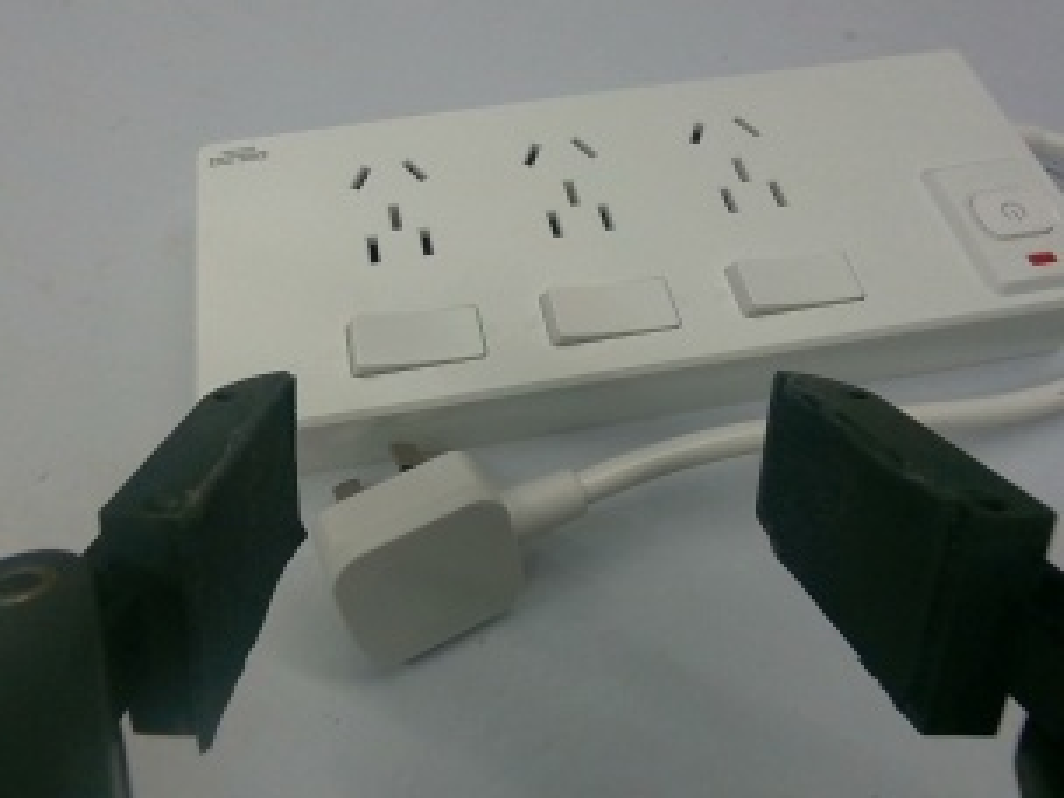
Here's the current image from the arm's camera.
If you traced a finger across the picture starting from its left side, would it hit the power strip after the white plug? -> Yes.
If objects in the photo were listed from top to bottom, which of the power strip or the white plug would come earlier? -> The power strip.
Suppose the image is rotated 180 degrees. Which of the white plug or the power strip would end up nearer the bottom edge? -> The power strip.
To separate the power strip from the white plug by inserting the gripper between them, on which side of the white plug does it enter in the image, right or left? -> Right.
